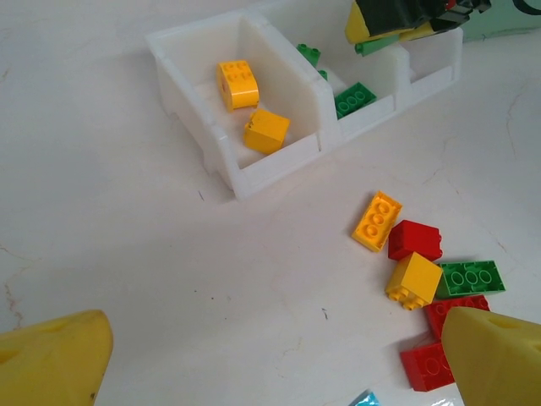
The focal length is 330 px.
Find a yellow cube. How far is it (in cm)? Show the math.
Pixel: (265, 131)
Edges: (246, 125), (284, 139)
Span in the image = sqrt((284 - 246)**2 + (139 - 125)**2) = 40 px
True span ~ 4.2 cm
Depth = focal length * true span / span in the image = 330 * 4.2 / 40 = 34.6 cm
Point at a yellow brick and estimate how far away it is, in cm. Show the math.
Pixel: (373, 230)
Edges: (364, 214), (390, 229)
Span in the image = sqrt((390 - 364)**2 + (229 - 214)**2) = 30 px
True span ~ 3.0 cm
Depth = focal length * true span / span in the image = 330 * 3.0 / 30 = 33.0 cm
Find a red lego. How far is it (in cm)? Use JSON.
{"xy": [410, 237], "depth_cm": 32.1}
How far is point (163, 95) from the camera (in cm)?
34.7
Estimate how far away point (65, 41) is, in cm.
39.8
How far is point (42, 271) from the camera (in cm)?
28.0
